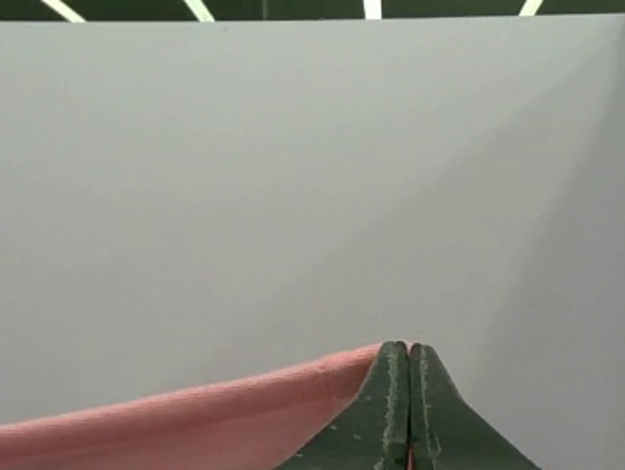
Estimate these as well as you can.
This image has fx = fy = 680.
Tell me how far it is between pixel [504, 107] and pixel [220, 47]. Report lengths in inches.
13.5 in

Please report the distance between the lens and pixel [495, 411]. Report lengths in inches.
30.7 in

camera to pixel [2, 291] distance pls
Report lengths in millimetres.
860 mm

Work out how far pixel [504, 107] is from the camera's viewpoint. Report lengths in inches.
31.2 in

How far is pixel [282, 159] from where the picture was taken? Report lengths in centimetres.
82.5 cm

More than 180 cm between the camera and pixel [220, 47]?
no

